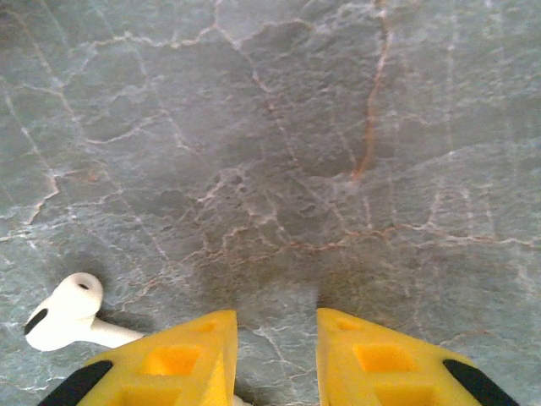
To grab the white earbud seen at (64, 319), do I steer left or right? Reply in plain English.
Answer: For the white earbud seen at (64, 319), it's left.
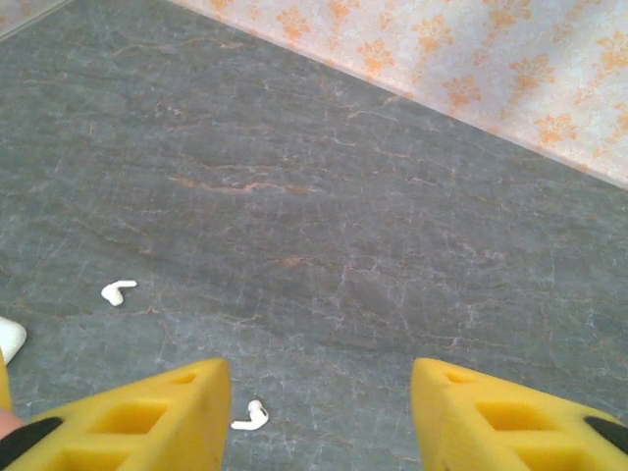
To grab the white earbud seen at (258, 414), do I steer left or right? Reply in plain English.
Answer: For the white earbud seen at (258, 414), it's left.
